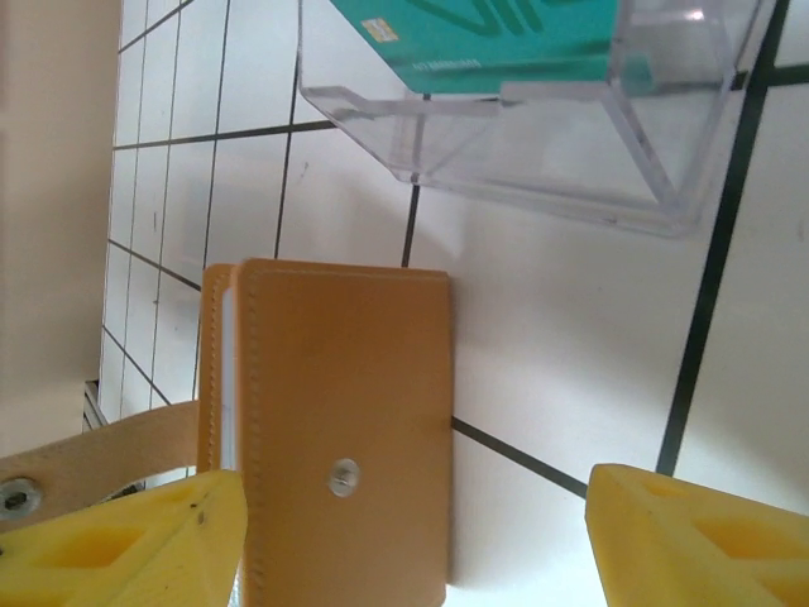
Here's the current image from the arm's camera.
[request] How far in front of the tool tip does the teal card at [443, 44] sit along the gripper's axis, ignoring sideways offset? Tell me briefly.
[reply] Approximately 83 mm.
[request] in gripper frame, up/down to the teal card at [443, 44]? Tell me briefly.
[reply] Roughly 76 mm up.
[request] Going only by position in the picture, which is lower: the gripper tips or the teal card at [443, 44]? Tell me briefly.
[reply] In the picture, the gripper tips appear lower than the teal card at [443, 44].
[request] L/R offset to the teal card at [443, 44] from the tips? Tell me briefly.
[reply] Best guess: 8 mm to the right.
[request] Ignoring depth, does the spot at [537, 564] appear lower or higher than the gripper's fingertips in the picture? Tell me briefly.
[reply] The spot at [537, 564] is lower in the picture.
